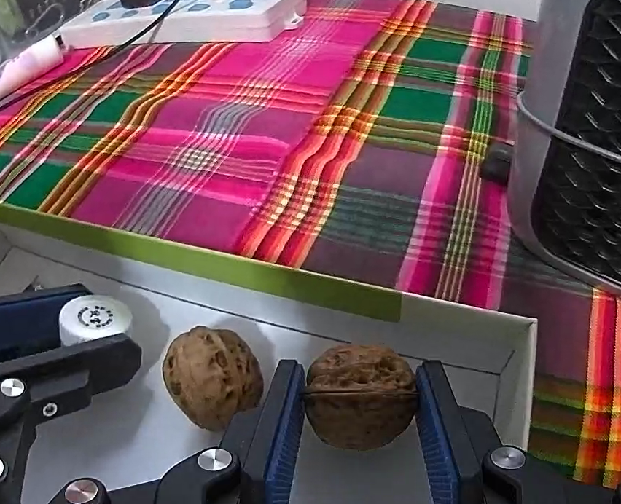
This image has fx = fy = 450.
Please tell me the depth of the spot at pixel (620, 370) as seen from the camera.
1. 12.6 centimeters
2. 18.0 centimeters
1
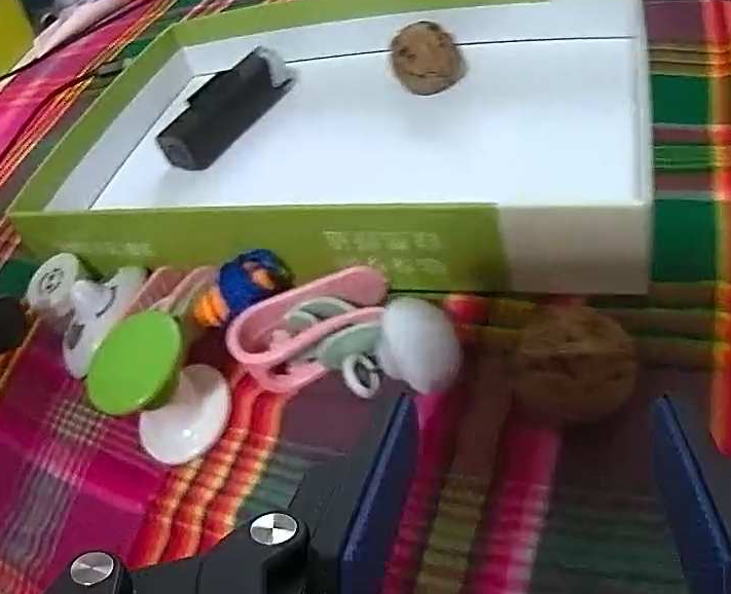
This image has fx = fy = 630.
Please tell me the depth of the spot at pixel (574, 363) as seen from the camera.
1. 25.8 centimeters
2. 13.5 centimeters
2
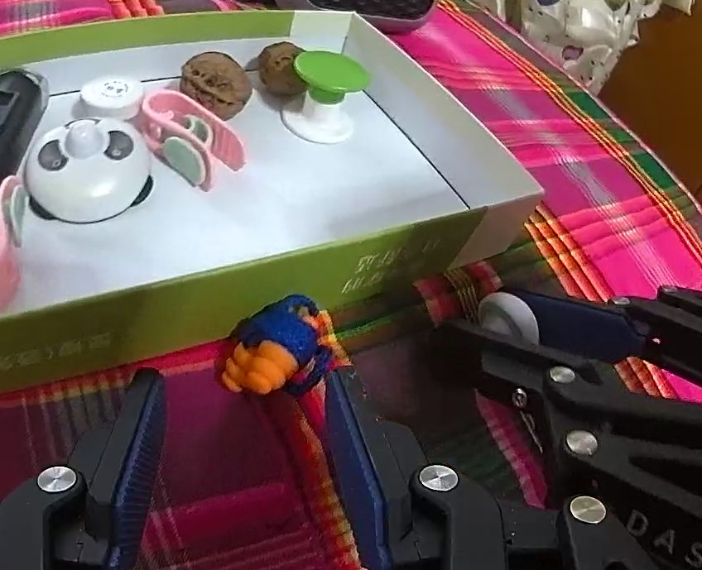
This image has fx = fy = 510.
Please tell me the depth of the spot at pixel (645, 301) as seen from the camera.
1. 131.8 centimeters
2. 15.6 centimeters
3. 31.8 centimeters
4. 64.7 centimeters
2
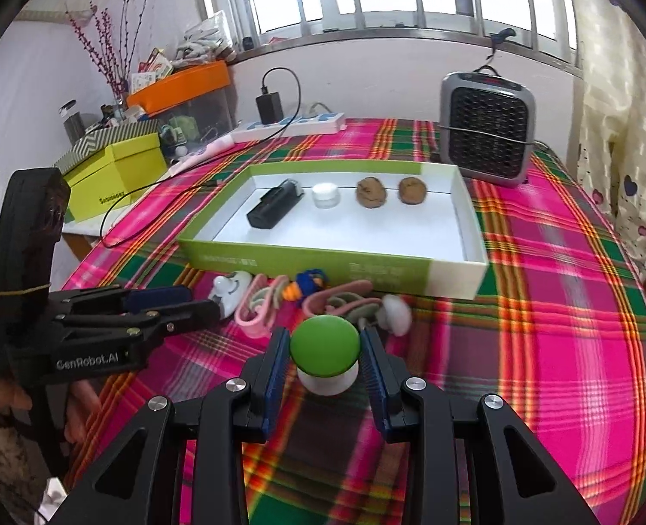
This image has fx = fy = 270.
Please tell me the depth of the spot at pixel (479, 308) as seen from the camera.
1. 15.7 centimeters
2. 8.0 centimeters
1
